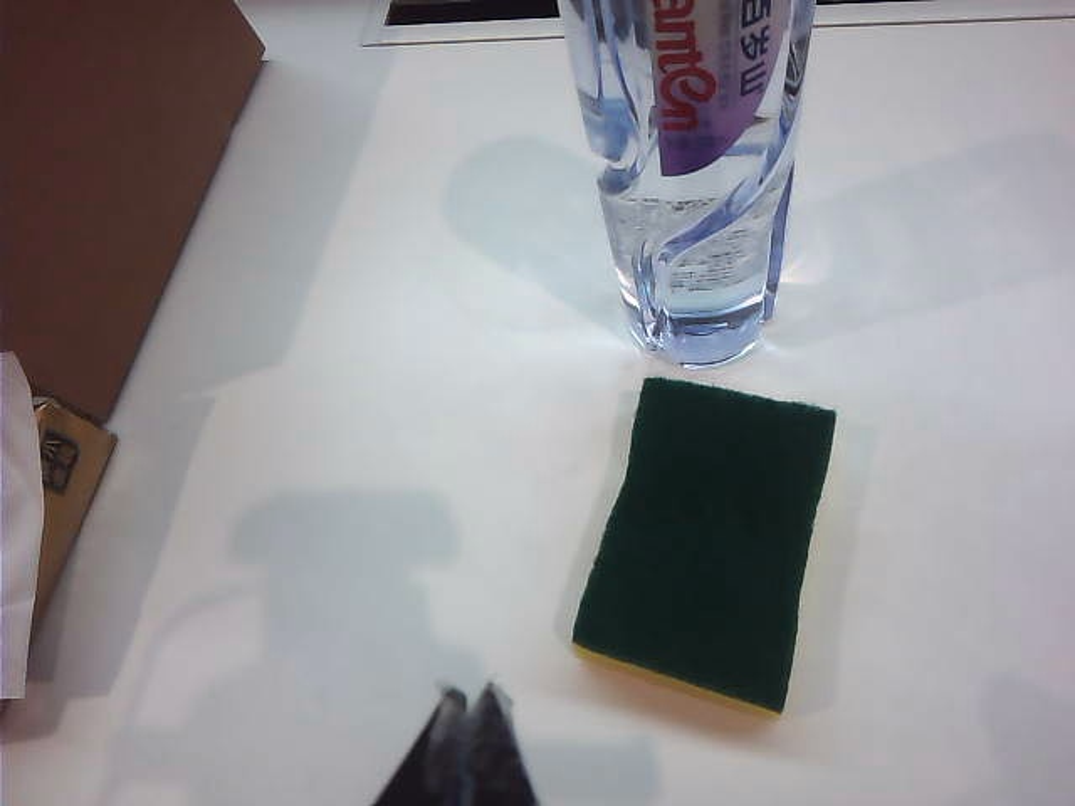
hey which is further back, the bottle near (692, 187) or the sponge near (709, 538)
Looks like the sponge.
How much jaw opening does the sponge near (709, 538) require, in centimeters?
Around 6.6cm across.
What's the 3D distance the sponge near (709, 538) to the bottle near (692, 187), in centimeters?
Estimated: 11.6cm.
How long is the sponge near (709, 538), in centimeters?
Around 9.9cm long.
